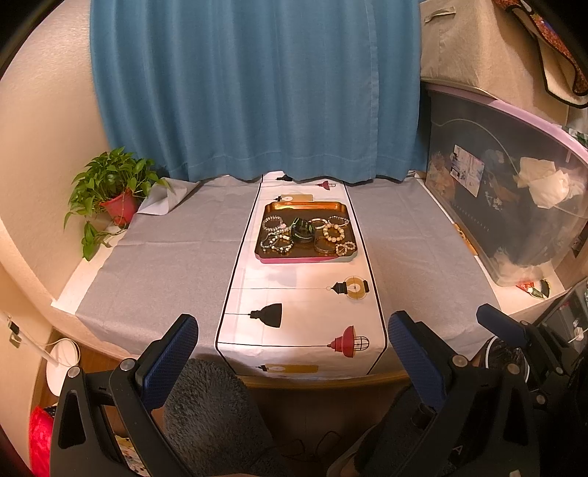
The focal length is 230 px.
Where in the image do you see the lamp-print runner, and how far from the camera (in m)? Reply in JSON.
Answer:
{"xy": [305, 294], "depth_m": 0.467}

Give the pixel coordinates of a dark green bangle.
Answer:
(302, 229)

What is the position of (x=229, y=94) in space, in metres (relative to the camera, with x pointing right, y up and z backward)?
(-0.211, 0.525, -0.616)

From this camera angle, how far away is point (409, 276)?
478 millimetres

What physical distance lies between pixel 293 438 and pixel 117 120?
1.425 metres

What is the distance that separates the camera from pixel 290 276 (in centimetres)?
50.4

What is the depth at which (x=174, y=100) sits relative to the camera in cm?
61.5

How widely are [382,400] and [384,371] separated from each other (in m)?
0.442

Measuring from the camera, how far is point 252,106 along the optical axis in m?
0.668

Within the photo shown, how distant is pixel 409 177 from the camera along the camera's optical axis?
2.744 ft

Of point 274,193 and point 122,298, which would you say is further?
point 274,193

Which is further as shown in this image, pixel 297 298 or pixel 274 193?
pixel 274 193

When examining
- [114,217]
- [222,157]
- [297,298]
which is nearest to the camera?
[297,298]

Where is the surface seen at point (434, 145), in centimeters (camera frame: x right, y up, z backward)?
(53.6, 38.9, -66.7)

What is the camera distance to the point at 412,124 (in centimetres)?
61.8

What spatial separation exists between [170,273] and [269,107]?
0.634 metres

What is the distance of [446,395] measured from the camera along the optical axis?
6.4 centimetres

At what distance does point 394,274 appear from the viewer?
19.18 inches

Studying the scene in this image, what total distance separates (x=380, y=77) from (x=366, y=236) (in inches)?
21.50
